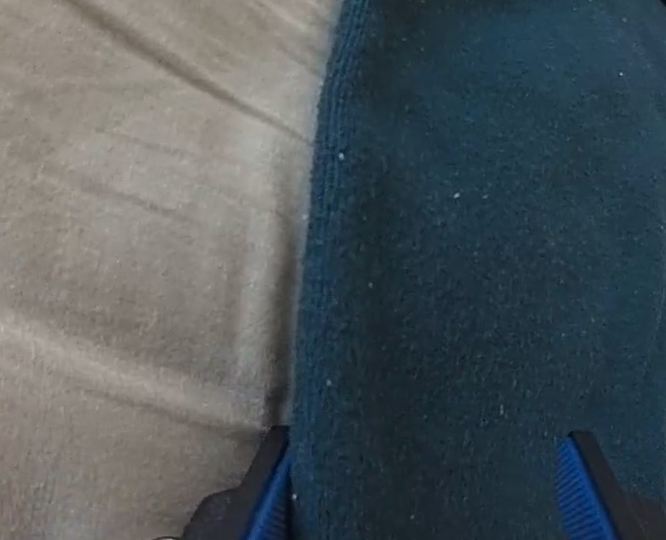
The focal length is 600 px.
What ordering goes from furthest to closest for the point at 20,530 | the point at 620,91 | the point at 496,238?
the point at 620,91
the point at 496,238
the point at 20,530

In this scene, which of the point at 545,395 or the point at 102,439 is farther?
the point at 545,395

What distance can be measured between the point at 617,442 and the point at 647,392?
3.1 cm

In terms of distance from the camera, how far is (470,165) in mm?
160

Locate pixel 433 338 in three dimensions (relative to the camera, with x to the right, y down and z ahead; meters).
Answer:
(0.024, 0.016, 0.139)

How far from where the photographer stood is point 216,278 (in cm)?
11.1

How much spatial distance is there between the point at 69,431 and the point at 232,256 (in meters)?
0.04

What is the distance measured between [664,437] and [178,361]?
0.20 metres

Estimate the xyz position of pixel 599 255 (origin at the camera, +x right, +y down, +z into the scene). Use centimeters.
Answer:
(9.3, -0.5, 19.5)

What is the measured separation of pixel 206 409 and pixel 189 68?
0.216 feet

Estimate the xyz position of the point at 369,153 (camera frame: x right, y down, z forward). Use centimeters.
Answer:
(0.8, -2.7, 13.7)

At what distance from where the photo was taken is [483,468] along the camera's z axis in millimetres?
142

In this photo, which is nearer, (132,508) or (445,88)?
(132,508)

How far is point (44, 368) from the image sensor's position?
0.284 feet

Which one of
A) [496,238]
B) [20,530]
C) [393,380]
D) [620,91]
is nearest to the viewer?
[20,530]

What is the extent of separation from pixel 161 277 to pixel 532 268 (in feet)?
0.36

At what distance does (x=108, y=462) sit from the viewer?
9.0 cm

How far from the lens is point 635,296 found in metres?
0.21

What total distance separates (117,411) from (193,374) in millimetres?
16

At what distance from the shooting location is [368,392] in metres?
0.12

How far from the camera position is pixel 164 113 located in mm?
109

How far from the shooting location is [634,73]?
0.847 ft

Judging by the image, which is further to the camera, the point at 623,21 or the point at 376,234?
the point at 623,21
